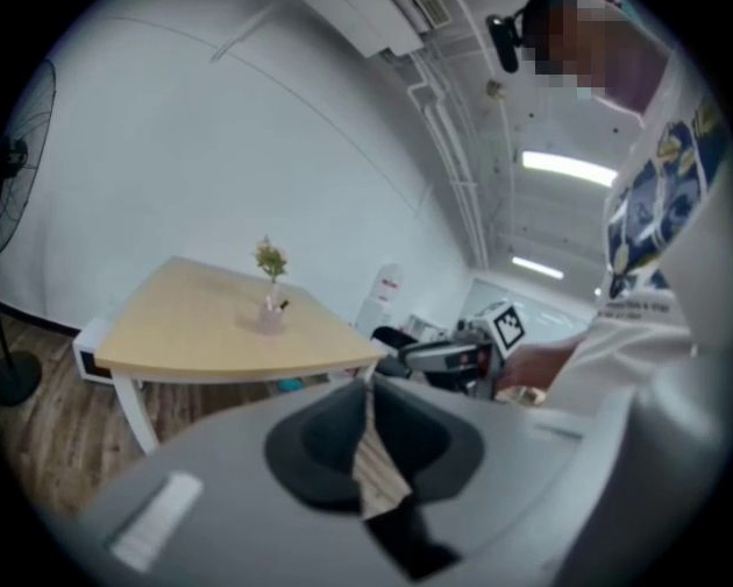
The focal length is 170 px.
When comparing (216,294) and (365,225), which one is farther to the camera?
(365,225)

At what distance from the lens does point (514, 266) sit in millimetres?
4072

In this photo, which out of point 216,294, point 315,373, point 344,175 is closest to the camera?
point 315,373

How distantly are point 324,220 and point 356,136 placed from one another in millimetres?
848

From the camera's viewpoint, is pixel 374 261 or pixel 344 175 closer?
pixel 344 175

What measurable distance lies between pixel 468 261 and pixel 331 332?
487.8cm

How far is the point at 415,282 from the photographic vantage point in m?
2.844

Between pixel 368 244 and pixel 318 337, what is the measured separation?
1358 millimetres

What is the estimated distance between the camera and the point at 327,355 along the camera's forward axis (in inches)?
24.09

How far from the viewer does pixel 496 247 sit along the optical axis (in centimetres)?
440.4

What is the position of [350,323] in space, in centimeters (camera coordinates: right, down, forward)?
(-19.3, 36.5, 212.8)

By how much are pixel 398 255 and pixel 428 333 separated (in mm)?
2510

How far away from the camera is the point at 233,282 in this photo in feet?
2.808

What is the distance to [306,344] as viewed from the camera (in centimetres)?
62.6

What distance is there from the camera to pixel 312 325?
81.5 centimetres

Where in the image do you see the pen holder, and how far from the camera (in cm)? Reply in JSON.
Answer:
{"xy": [270, 317], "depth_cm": 54.2}

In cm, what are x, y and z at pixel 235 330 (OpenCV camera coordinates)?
(-42.3, 11.9, 48.6)

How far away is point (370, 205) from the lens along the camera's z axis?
1672mm
